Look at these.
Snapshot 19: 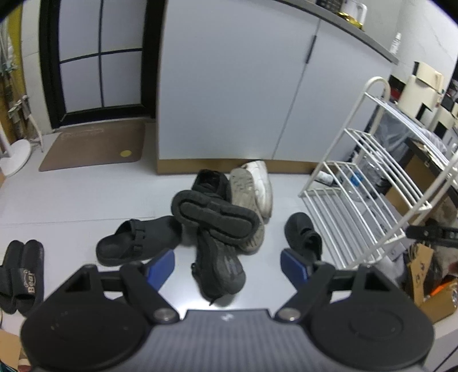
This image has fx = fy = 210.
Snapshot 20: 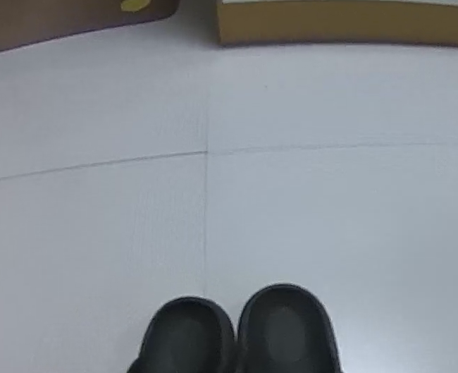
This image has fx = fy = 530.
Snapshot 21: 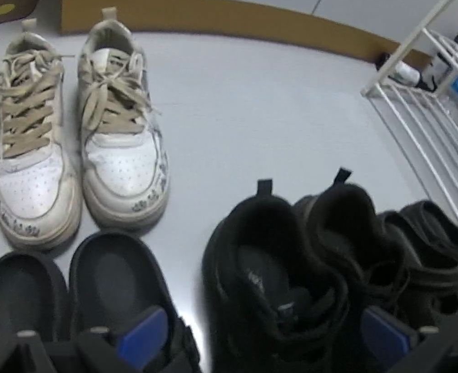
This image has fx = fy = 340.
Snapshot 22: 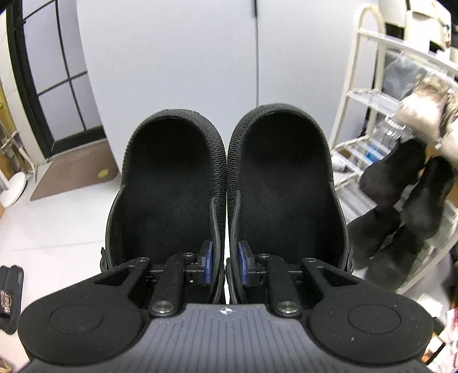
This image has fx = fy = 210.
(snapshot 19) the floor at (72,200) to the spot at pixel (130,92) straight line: 696 mm
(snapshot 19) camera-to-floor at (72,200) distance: 689 mm
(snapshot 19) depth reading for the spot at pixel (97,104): 981 mm
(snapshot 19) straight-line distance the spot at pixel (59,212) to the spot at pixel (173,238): 500 mm
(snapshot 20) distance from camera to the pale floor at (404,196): 630 mm
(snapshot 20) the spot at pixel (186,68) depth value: 808 mm
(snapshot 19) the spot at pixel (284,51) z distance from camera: 553 mm
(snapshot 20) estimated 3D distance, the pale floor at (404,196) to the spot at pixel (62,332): 445 mm
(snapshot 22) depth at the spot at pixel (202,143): 164 mm
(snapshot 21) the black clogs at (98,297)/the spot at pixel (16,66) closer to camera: the black clogs at (98,297)
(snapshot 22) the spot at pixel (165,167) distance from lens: 175 mm
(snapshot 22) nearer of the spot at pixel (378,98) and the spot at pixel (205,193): the spot at pixel (205,193)
